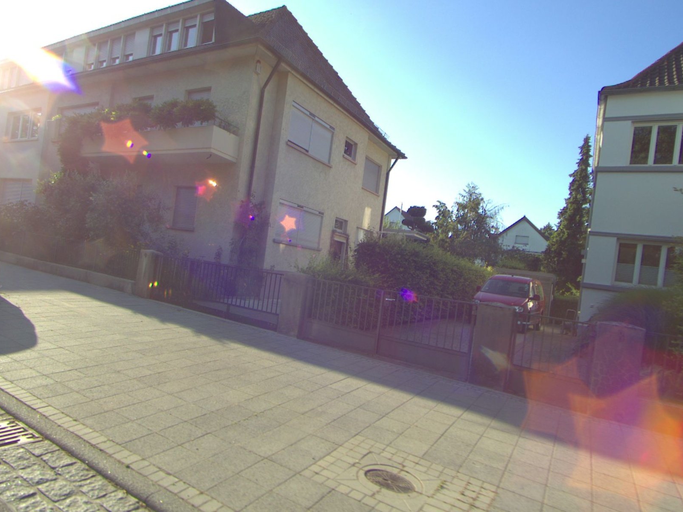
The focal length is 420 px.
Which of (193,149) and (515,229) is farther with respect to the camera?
(515,229)

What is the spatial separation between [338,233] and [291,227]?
306 cm

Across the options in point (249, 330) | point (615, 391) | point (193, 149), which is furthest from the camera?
point (193, 149)

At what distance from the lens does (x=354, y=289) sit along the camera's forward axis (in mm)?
8534

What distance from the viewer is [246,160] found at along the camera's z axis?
12626 millimetres

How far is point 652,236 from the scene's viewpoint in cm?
1130

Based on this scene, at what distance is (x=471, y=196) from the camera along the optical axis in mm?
45173

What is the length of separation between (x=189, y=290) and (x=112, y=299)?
1.62 metres

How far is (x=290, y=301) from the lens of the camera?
7.58 meters

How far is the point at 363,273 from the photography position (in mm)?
9675

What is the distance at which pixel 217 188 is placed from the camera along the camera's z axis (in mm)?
12947

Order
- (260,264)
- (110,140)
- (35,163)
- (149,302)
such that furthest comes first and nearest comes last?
1. (35,163)
2. (110,140)
3. (260,264)
4. (149,302)

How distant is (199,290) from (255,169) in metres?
4.25

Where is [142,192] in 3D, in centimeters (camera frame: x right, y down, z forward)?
(-584, -180, 1224)

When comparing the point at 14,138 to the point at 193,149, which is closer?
the point at 193,149

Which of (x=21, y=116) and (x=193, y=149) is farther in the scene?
(x=21, y=116)

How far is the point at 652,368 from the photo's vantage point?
6267 mm

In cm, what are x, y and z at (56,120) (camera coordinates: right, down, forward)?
(-1232, -561, 1798)

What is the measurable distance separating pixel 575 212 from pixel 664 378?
36294 millimetres

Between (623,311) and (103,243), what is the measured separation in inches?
482

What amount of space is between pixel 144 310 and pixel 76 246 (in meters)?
6.51

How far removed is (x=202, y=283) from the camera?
36.7 feet

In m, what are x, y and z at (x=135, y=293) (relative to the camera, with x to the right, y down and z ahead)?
(-4.87, 0.85, 9.80)
